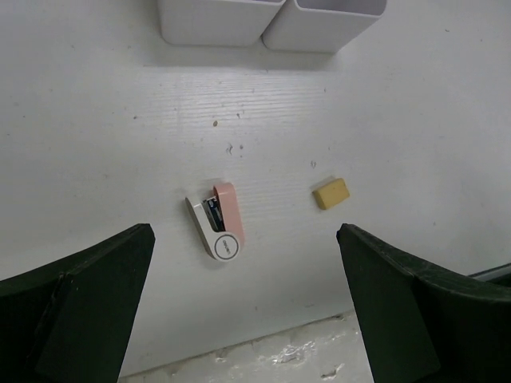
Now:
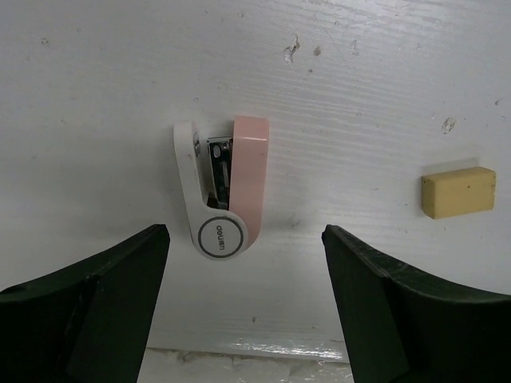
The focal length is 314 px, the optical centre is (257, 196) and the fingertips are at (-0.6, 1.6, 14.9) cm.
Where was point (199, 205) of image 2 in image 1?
[211, 232]
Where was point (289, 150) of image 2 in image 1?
[244, 197]
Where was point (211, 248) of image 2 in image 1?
[223, 254]
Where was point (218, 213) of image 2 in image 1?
[222, 234]
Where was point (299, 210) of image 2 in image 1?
[259, 226]
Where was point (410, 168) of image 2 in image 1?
[305, 189]
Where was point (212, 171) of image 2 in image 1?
[211, 214]
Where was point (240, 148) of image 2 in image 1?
[223, 198]
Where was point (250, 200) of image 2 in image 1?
[235, 224]
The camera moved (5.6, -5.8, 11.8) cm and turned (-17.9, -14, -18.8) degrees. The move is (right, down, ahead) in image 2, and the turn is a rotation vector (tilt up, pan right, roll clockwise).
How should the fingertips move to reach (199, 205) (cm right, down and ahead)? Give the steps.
Same point in image 1: (211, 232)
Lens distortion: small
Without the rotation = (211, 232) rotated by (17.9, 14, 18.8) degrees = (294, 130)
Parallax in x = 294 - 199 = 95 px
Pixels from centre = 294 - 257 = 37 px
Depth = (focal length * move right - pixels from centre * move ahead) / parallax = (314 * 5.6 - 37 * 11.8) / 95 = (1758.4 - 436.6) / 95 = 1321.8 / 95 = 13.9 cm
Right of the camera = (x - centre x) * depth / focal length = (199 - 257) * 13.9 / 314 = -2.6 cm
Down from the camera = (y - centre y) * depth / focal length = (205 - 196) * 13.9 / 314 = 0.4 cm
Offset = (right, down, depth) - fingertips = (-2.6, 0.4, 13.9) - (-0.6, 1.6, 14.9) = (-2.0, -1.2, -1.0) cm
Between the fingers? maybe
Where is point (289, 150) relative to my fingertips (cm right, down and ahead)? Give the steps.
Same point in image 1: (244, 197)
Lens distortion: small
Without the rotation = (244, 197) rotated by (17.9, 14, 18.8) degrees = (340, 105)
Parallax in x = 340 - 289 = 51 px
Pixels from centre = 340 - 257 = 83 px
Depth = (focal length * move right - pixels from centre * move ahead) / parallax = (314 * 5.6 - 83 * 11.8) / 51 = (1758.4 - 979.4) / 51 = 779 / 51 = 15.3 cm
Right of the camera = (x - centre x) * depth / focal length = (289 - 257) * 15.3 / 314 = 1.6 cm
Down from the camera = (y - centre y) * depth / focal length = (150 - 196) * 15.3 / 314 = -2.2 cm
Offset = (right, down, depth) - fingertips = (1.6, -2.2, 15.3) - (-0.6, 1.6, 14.9) = (2.2, -3.8, 0.4) cm
Between the fingers? no
